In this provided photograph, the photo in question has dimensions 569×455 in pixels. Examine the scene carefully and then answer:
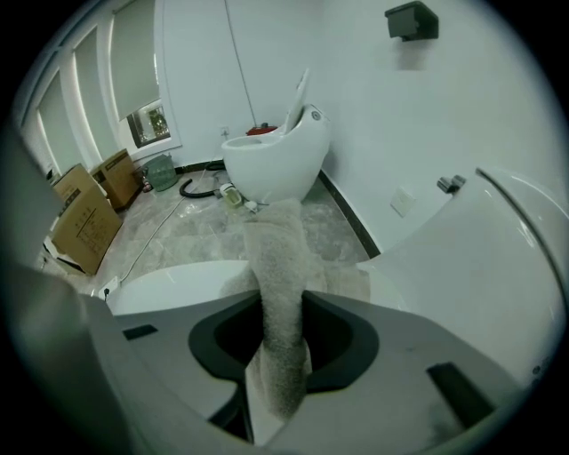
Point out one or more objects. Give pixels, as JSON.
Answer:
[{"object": "lid", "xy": [173, 283]}, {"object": "cloth", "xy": [277, 294]}]

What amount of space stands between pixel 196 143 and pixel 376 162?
5.581ft

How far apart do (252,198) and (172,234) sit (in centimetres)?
61.3

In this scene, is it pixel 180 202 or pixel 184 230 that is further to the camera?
pixel 180 202

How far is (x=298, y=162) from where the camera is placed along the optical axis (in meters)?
0.692

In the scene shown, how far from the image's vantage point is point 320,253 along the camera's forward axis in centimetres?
69.2

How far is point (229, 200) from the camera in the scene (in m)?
0.899

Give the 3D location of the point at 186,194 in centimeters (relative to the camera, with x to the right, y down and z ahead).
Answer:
(-88.0, -23.5, 103.3)

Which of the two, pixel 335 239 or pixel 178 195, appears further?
pixel 178 195

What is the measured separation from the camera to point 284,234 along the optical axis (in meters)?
0.101

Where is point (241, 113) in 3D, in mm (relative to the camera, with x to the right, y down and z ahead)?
(-433, -1092, 1108)

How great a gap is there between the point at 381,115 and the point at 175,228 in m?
1.379

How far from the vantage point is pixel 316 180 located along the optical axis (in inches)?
49.15

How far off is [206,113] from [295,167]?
122.8 cm

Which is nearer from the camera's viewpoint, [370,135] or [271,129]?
[370,135]

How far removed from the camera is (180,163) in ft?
4.366

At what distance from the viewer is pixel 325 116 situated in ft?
1.917

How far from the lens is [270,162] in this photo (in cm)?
68.7
